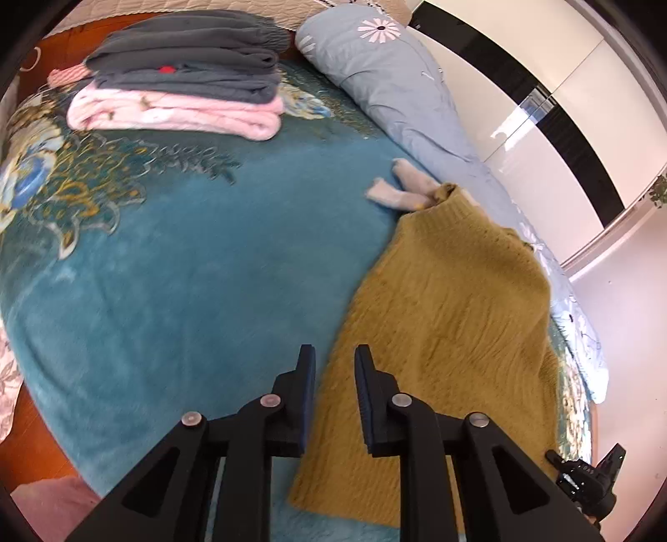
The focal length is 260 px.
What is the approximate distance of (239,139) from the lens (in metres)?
0.277

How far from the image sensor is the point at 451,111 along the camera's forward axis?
2.170ft

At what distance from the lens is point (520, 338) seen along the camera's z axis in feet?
0.844

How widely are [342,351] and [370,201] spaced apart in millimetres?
234

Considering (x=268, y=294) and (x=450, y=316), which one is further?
(x=450, y=316)

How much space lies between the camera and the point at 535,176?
1235 mm

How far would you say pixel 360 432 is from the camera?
0.514ft

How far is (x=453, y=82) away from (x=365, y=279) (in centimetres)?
182.0

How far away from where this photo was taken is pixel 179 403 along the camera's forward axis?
11.8cm

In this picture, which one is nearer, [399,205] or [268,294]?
[268,294]

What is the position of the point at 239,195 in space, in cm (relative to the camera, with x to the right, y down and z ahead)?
(-9.0, -8.9, 22.6)

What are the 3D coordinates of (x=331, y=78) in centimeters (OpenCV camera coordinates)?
(-0.2, -65.6, 60.9)

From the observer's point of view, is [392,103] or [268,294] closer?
[268,294]

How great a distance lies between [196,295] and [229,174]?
14.4 centimetres

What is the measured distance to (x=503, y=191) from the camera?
86.4 centimetres

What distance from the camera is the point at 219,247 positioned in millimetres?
187

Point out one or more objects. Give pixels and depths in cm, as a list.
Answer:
- teal floral blanket (175, 284): 15.3 cm
- long light-blue floral pillow (400, 104): 56.4 cm
- mustard yellow knit sweater (450, 317): 24.2 cm

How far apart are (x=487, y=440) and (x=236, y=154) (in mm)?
326
